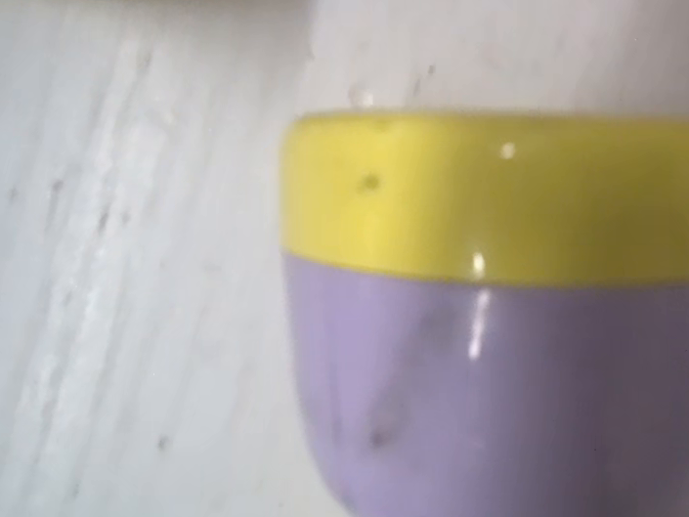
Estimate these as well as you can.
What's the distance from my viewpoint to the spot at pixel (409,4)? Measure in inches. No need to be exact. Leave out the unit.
3
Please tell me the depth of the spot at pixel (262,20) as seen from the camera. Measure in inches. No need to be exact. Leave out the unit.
3
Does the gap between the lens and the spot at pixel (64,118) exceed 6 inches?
No
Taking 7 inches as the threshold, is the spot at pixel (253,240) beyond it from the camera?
No
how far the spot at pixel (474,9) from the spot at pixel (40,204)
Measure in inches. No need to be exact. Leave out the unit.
2
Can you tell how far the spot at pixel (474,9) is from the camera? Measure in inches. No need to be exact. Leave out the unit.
3
